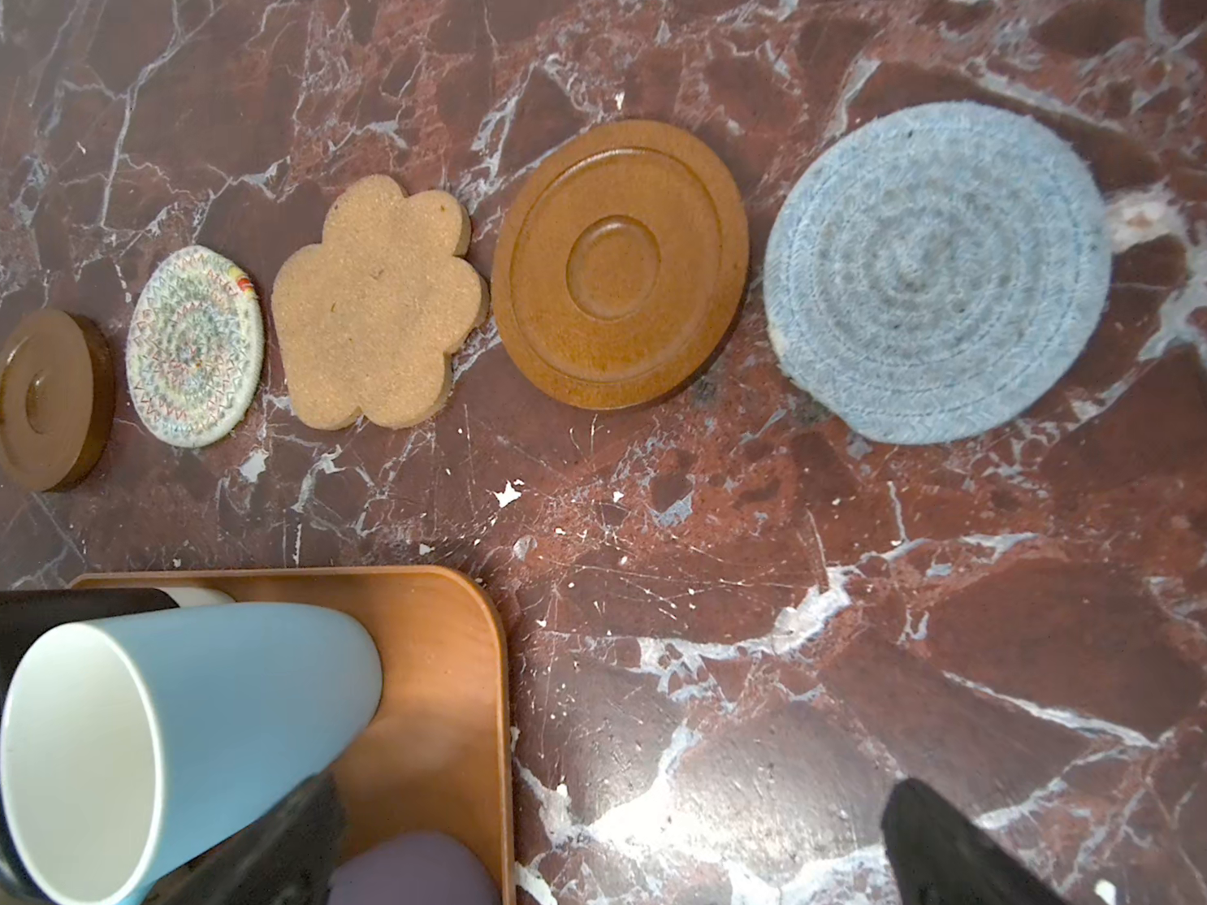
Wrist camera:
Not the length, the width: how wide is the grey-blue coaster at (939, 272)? approx. 4.2 inches
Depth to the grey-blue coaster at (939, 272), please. approx. 7.4 inches
